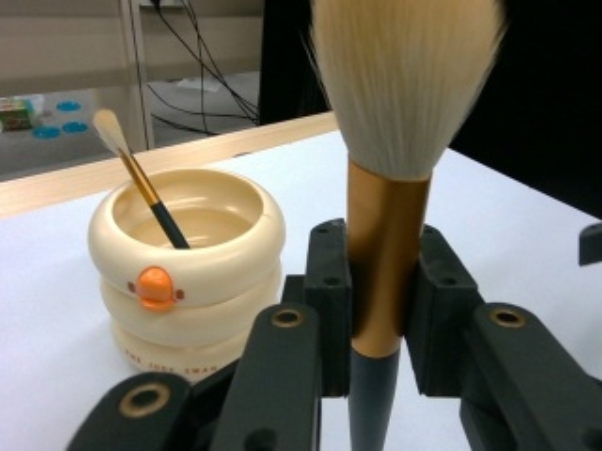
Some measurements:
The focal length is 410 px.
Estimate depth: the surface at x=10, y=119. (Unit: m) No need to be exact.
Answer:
about 1.79 m
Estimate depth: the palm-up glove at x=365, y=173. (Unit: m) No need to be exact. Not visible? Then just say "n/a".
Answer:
n/a
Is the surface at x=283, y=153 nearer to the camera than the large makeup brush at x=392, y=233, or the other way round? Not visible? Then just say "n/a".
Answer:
the large makeup brush at x=392, y=233
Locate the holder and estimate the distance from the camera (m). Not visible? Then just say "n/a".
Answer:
x=189, y=282, 0.20 m
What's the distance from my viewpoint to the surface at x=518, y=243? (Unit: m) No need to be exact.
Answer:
about 0.40 m
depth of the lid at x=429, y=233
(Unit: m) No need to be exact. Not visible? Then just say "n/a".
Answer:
n/a
